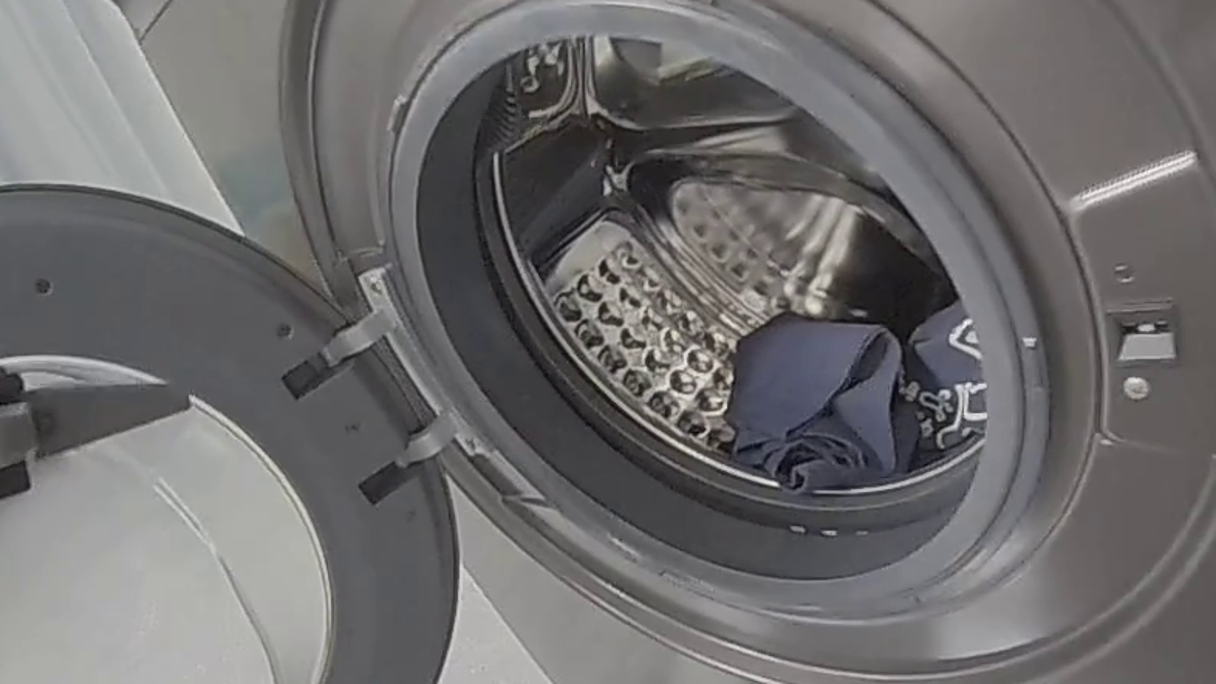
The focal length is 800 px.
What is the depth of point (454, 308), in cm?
42.3
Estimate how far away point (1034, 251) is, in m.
0.24
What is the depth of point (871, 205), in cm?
58.6
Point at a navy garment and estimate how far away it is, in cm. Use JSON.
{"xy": [812, 406], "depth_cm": 49.9}
